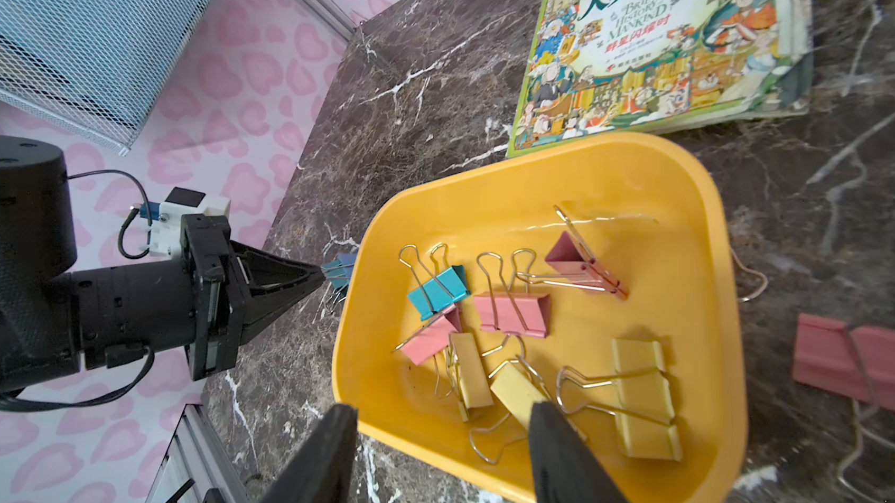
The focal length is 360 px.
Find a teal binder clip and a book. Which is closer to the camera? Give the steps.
Teal binder clip: at (446, 290), depth ≈ 28.6 cm
Book: at (671, 43), depth ≈ 24.4 cm
Comparison: 24.4 < 28.6
Closer: book
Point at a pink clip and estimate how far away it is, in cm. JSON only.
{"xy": [533, 305], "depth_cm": 22.9}
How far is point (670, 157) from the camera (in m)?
0.16
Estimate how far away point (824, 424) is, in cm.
14.6
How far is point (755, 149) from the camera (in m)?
0.20
